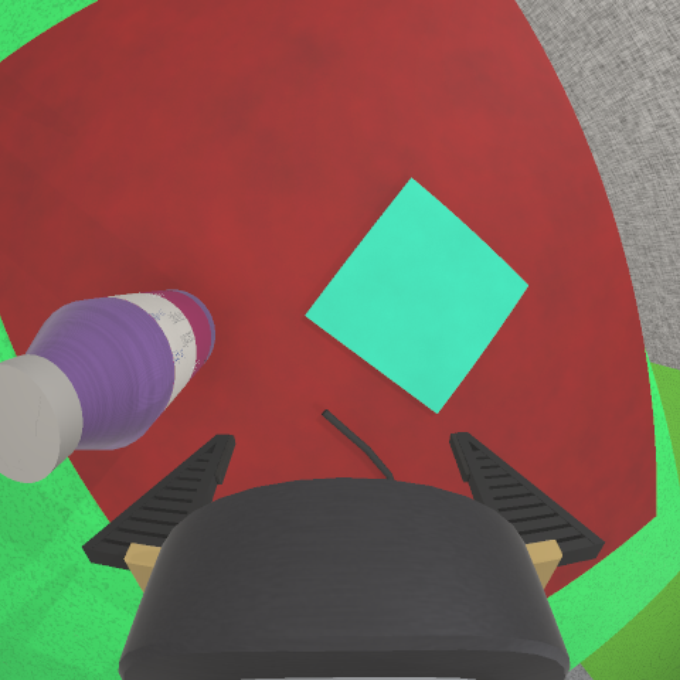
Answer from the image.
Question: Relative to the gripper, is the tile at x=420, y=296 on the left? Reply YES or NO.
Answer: NO.

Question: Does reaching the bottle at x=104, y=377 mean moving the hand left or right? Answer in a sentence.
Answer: Relative to the gripper, the bottle at x=104, y=377 is on the left.

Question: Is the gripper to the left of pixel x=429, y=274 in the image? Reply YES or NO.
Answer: YES.

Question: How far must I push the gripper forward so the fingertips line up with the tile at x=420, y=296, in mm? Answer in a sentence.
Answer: The gripper's remaining advance to be level with the tile at x=420, y=296 is 133 mm.

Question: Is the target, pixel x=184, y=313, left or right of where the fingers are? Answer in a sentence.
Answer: In this image, pixel x=184, y=313 sits on the gripper's left.

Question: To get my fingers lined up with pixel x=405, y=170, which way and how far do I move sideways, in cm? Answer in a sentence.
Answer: The left/right gap between the gripper fingers and pixel x=405, y=170 measures 4.1 cm to the right.

